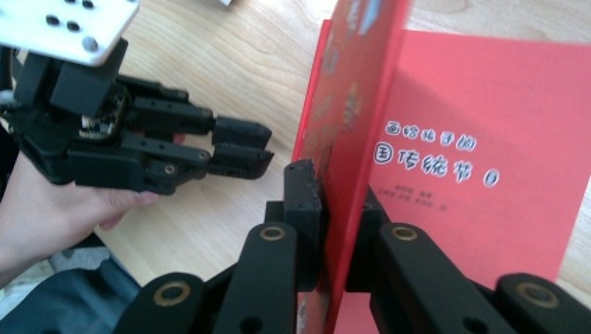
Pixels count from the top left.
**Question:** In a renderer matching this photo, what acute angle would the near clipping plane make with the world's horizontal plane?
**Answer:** 21 degrees

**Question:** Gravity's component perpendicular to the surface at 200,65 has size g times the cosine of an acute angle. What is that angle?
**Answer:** 0 degrees

